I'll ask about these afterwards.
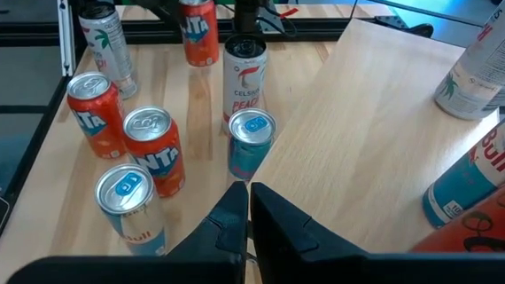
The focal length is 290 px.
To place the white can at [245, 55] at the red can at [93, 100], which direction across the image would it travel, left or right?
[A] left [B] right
A

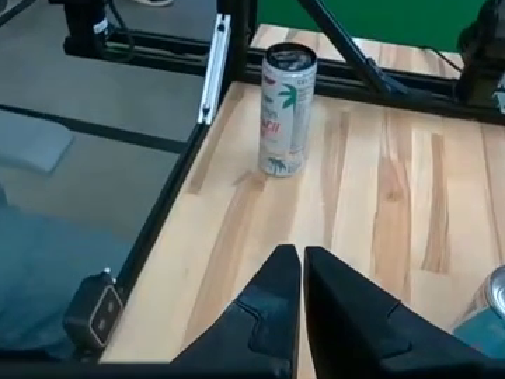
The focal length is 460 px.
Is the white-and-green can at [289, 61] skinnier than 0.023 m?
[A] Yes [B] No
B

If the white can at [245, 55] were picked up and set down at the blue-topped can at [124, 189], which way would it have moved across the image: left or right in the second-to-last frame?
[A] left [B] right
A

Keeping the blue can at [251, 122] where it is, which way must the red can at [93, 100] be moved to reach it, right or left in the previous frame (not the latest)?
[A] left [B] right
B

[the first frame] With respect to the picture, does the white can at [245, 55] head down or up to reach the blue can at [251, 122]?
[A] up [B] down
B

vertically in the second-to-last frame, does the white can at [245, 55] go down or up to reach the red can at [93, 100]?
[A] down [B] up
A

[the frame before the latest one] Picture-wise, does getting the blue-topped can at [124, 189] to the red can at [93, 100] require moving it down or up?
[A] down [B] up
B

